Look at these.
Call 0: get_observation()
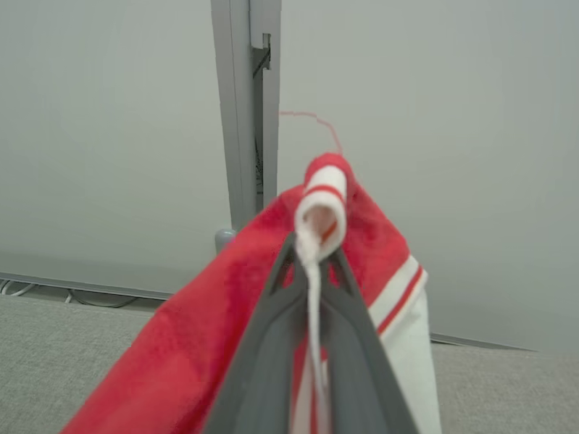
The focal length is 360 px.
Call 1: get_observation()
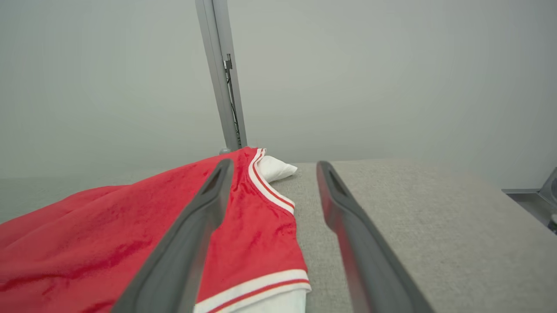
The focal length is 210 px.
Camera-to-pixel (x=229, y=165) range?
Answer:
Approximately 9.9 cm
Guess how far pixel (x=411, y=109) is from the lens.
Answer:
Approximately 54.4 cm
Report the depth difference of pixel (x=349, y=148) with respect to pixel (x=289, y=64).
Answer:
Approximately 11.0 cm
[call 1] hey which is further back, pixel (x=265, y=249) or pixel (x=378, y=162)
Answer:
Pixel (x=378, y=162)
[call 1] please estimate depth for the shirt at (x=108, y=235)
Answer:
Approximately 19.9 cm
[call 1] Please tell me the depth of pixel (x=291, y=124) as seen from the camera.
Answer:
Approximately 58.2 cm
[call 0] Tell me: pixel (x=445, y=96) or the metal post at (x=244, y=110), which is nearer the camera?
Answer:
Pixel (x=445, y=96)
